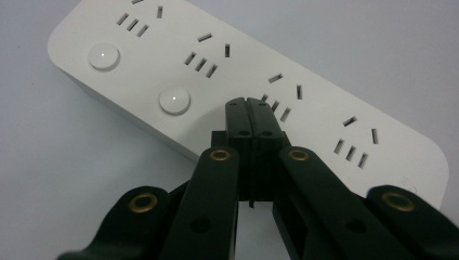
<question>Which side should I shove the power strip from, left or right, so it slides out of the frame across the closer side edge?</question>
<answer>right</answer>
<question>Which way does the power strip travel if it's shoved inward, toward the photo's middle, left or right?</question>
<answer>right</answer>
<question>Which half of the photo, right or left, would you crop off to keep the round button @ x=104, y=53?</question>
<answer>right</answer>
